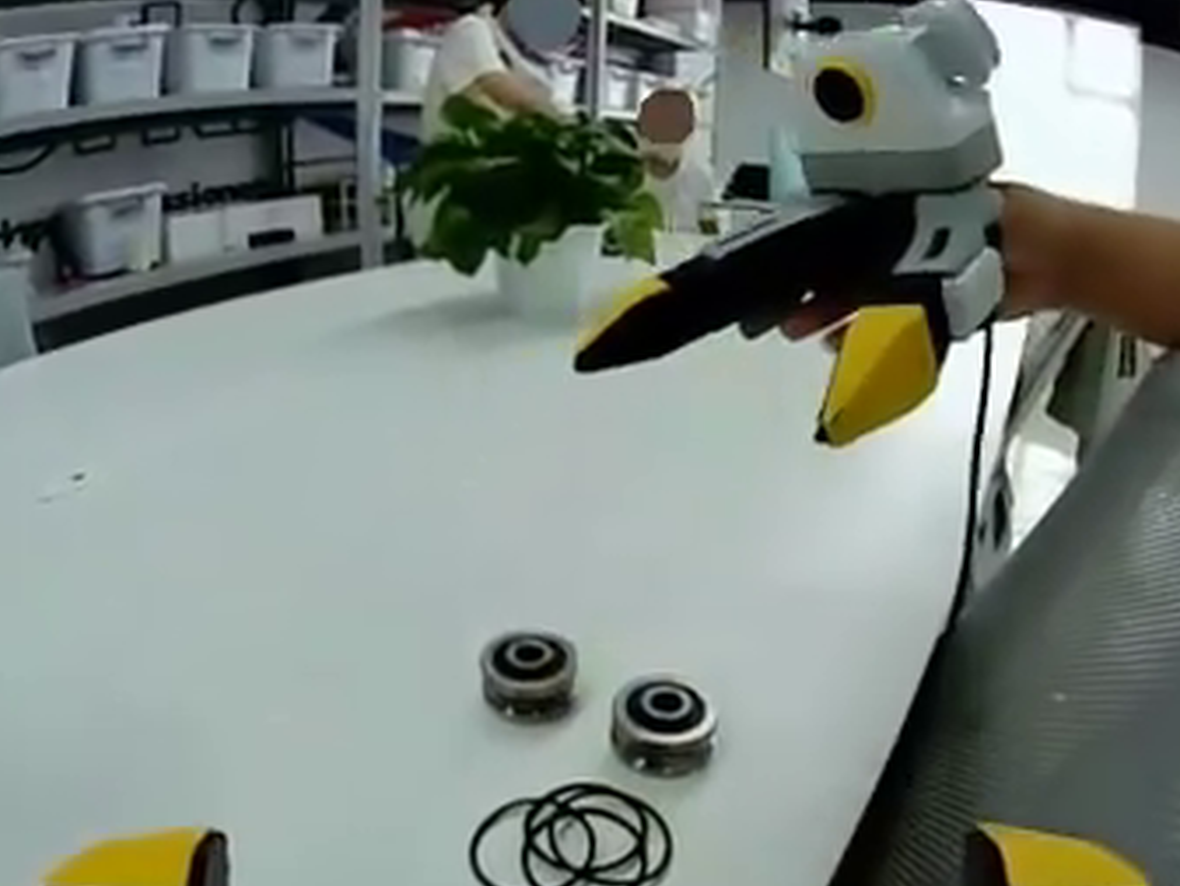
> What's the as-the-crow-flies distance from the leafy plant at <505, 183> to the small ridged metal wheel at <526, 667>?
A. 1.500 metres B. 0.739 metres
B
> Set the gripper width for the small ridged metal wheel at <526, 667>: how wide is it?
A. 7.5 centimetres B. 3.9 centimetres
B
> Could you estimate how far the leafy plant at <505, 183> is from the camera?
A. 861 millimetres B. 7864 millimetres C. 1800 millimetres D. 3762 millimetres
A
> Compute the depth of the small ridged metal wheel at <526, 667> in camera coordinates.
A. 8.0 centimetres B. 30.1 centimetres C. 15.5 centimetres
B
